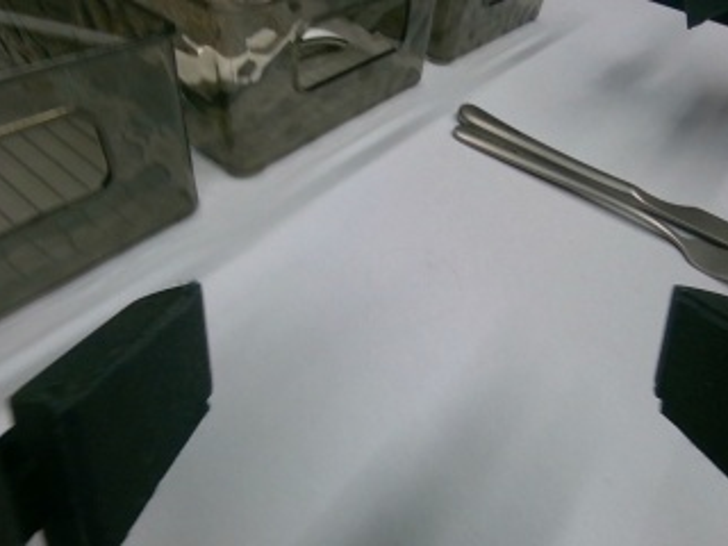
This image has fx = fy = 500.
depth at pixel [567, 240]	9.1 inches
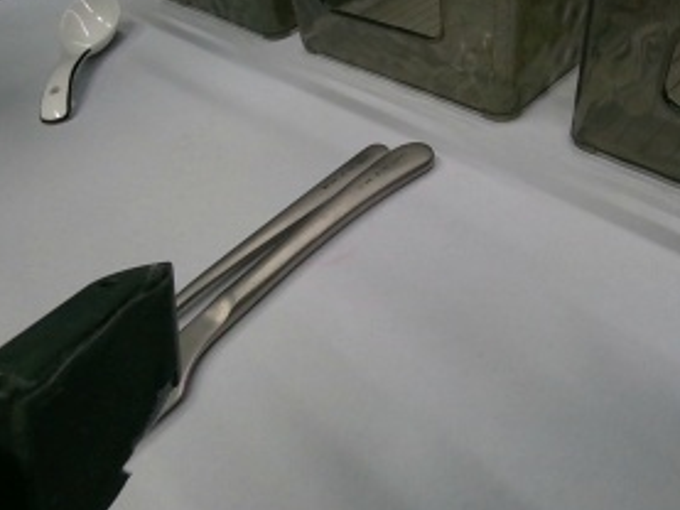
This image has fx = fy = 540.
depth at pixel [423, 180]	8.6 inches
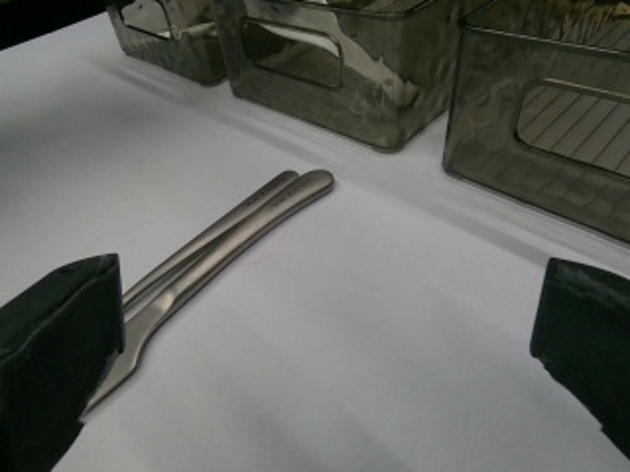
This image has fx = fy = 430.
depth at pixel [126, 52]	15.9 inches
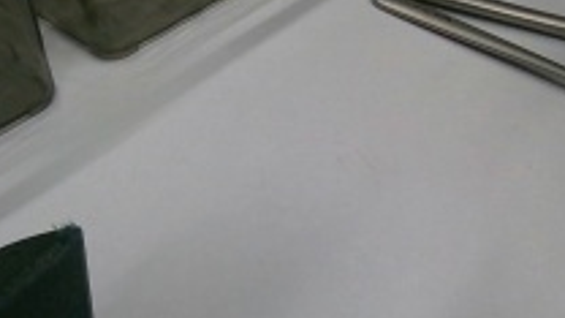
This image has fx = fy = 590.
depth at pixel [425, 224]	7.5 inches
